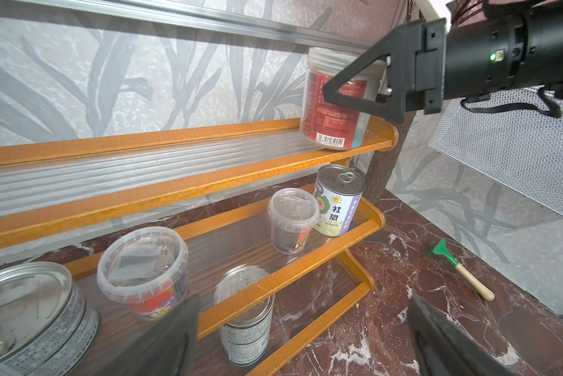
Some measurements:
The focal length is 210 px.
Question: Seen from my wrist camera, is the silver tin at (49, 323) above or below my line, and how far?
Answer: 6.3 centimetres down.

Question: So how far away from us is the silver tin at (49, 323) in this picture?
Answer: Around 15.3 centimetres.

Question: Should the hand be moved left or right to match up with the silver tin at (49, 323)?
Answer: Left.

